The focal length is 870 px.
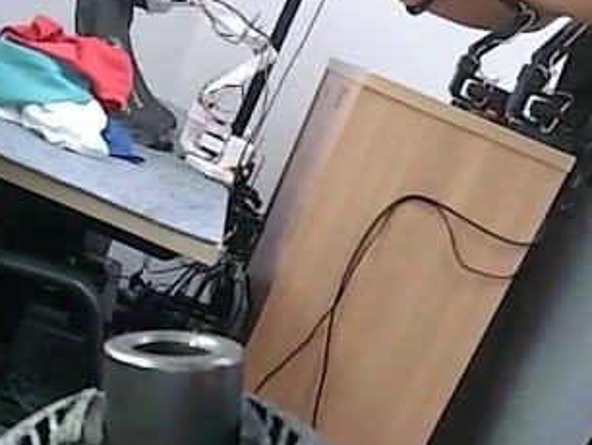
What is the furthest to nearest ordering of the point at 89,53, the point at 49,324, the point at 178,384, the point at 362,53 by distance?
the point at 362,53 → the point at 49,324 → the point at 89,53 → the point at 178,384

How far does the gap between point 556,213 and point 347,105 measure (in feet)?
1.020

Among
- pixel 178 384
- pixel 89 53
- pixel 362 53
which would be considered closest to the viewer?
pixel 178 384

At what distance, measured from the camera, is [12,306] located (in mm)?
1172

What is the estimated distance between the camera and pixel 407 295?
3.613 feet

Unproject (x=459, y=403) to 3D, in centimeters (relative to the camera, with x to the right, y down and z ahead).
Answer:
(22.6, 25.2, 122.0)

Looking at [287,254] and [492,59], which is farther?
[492,59]

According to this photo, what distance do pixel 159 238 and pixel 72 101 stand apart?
213mm

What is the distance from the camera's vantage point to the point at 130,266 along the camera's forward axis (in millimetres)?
1435

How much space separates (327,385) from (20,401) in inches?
17.10

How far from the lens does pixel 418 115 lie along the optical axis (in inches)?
41.39

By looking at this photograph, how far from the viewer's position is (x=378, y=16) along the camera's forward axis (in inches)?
61.33

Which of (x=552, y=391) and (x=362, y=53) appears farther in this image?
(x=362, y=53)

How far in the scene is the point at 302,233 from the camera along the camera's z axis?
42.65 inches

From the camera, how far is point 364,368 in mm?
1124

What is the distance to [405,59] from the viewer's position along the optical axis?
158.2 centimetres

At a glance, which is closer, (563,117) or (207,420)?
(207,420)

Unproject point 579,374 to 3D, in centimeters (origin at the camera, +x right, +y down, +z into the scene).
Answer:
(36.9, 20.0, 116.6)

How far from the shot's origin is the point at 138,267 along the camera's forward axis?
1.427 metres

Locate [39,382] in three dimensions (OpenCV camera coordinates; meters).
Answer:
(-0.363, 0.226, 1.201)

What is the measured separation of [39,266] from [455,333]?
1.767ft

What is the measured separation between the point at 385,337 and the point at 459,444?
0.226 meters

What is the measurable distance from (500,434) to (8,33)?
81.8 cm
